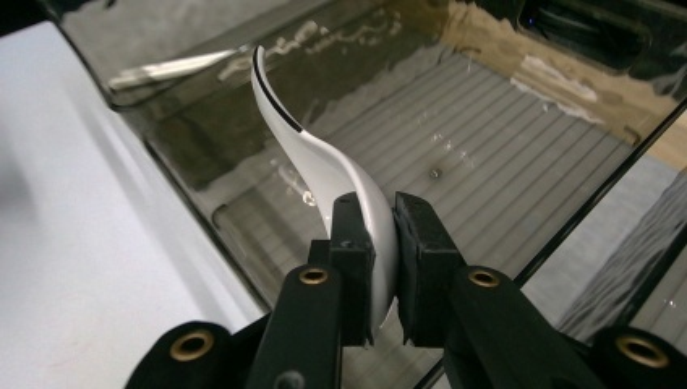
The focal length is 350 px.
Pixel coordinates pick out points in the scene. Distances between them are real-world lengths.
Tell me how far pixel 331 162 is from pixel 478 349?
68 millimetres

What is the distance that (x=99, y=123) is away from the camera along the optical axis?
27.8cm

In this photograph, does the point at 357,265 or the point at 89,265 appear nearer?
the point at 357,265

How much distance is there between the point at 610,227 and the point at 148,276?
0.875 feet

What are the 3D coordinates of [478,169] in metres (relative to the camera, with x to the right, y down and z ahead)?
(0.089, -0.016, 0.229)

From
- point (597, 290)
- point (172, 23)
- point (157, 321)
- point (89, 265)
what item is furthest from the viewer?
point (172, 23)

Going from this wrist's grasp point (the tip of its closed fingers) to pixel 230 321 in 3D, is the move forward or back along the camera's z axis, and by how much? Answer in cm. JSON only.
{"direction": "forward", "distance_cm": 7.3}

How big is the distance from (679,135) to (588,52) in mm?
74

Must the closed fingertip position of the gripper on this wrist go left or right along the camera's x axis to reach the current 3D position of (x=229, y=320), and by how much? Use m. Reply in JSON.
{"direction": "left", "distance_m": 0.069}

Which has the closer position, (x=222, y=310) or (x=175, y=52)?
(x=222, y=310)

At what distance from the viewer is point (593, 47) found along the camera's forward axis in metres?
0.230

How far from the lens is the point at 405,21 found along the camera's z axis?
0.249 m

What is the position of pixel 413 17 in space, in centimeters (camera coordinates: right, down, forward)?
(5.1, -12.7, 25.2)

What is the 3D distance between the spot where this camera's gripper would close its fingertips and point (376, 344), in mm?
92

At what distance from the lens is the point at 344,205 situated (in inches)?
3.75

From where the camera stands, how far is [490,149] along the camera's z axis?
0.780ft

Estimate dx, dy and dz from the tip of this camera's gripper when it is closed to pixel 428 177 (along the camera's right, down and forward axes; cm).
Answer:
(4.7, -1.7, 11.6)

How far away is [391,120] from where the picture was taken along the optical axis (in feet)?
0.846

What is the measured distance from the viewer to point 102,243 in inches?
8.56

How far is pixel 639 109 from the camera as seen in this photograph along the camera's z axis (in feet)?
0.742

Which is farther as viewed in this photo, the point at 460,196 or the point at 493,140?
the point at 493,140

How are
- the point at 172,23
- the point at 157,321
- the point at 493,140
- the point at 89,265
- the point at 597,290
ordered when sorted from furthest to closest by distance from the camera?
the point at 172,23
the point at 493,140
the point at 89,265
the point at 157,321
the point at 597,290

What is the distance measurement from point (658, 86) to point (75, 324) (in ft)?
1.205

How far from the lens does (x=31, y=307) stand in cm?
19.8

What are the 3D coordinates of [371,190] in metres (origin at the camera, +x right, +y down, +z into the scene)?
(0.008, -0.001, 0.096)

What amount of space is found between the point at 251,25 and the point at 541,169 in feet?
0.943

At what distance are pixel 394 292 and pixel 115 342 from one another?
6.75 inches
